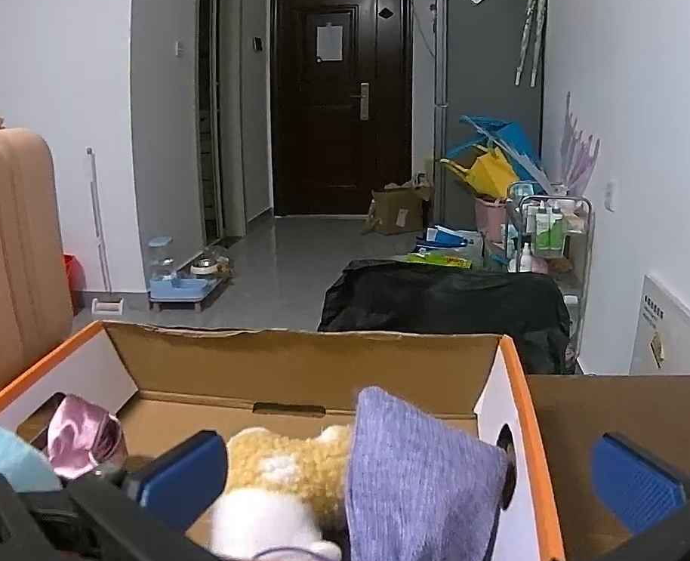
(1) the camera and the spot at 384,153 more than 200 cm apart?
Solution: yes
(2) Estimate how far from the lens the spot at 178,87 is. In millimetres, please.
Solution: 2990 mm
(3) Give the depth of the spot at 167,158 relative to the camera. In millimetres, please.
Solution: 2951 mm
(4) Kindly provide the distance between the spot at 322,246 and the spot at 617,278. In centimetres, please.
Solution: 254.7 cm
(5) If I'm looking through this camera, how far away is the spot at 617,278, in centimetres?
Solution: 150.3 cm
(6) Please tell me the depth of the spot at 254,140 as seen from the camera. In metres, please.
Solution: 4.277 m
